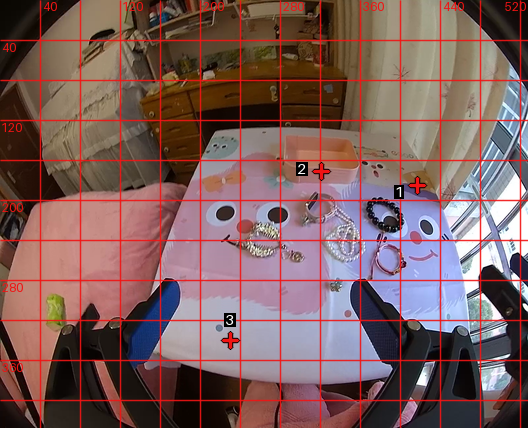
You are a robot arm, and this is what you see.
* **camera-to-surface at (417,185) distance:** 42.0cm.
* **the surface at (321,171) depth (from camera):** 41.9cm.
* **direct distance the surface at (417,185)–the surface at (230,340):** 56.6cm.
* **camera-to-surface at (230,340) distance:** 28.9cm.
